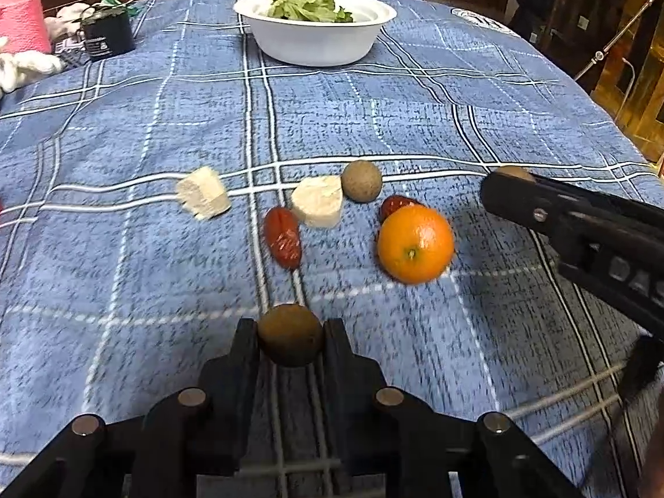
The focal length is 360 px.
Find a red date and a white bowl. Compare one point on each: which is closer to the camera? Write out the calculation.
Red date: at (282, 236), depth ≈ 15.8 cm
White bowl: at (299, 43), depth ≈ 26.6 cm
Compare the depths: 15.8 < 26.6
Closer: red date
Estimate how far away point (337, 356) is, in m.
0.096
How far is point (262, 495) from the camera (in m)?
0.099
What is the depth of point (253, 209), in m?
0.182
